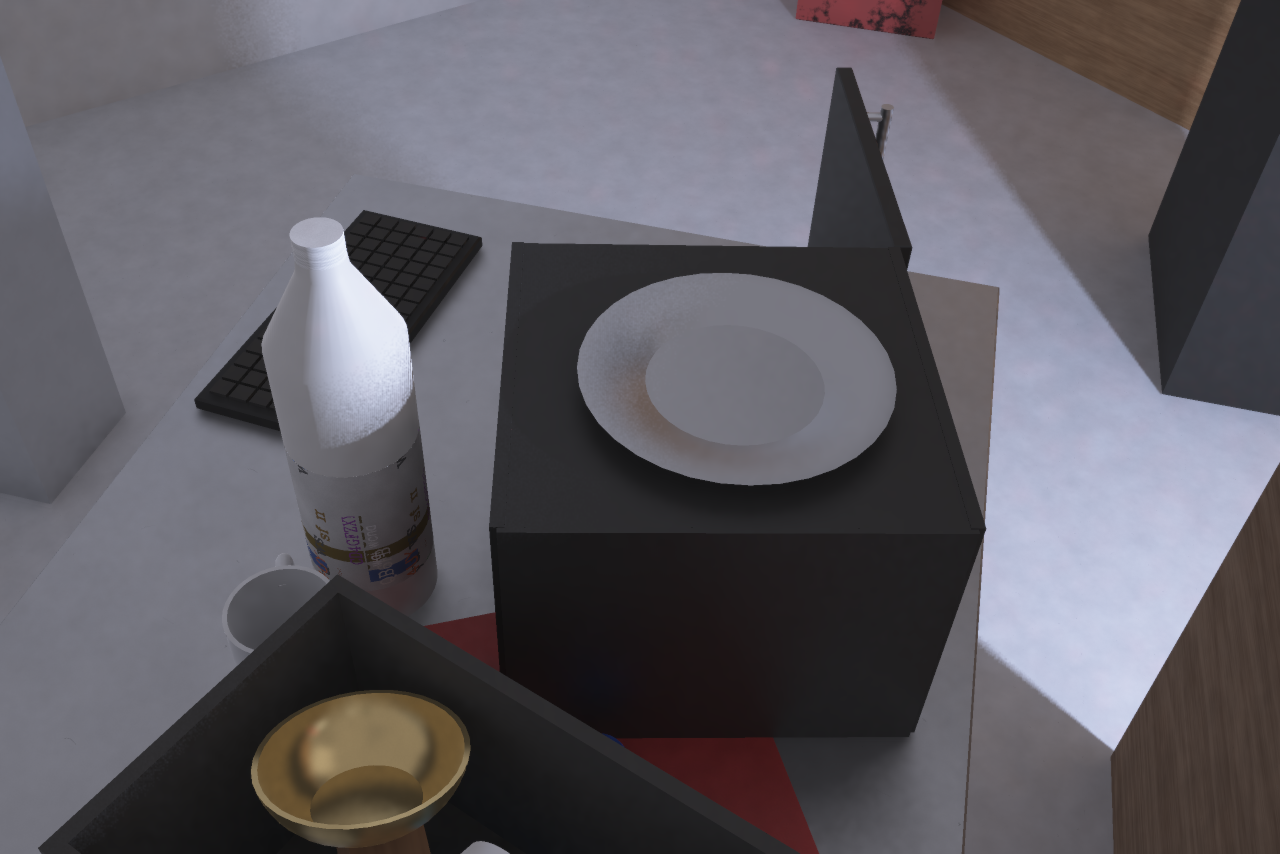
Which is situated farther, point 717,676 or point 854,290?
point 854,290

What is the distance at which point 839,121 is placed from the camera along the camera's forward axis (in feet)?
3.464

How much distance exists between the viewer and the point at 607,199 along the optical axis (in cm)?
260.6

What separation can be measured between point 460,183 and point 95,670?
1.916m

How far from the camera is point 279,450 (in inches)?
39.42

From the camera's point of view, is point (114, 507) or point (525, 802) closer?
point (525, 802)

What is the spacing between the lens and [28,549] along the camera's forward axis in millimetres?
1863

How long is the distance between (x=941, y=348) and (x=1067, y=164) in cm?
186.5

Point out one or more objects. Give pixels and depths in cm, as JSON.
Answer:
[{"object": "bottle", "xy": [351, 423], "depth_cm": 74.1}, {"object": "plate", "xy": [736, 379], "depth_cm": 76.1}]

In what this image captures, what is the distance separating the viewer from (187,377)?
2155 mm

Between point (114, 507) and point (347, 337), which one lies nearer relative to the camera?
point (347, 337)

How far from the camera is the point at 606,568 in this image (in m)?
0.693

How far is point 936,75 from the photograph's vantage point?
120.38 inches

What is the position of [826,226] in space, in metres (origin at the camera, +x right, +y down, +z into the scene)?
(0.170, -0.183, 1.111)

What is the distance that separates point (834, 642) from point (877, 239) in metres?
0.331

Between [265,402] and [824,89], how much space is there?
2260mm

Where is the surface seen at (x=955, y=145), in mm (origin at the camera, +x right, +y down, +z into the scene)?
(729, -651, 2818)

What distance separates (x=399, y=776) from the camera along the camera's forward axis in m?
0.659
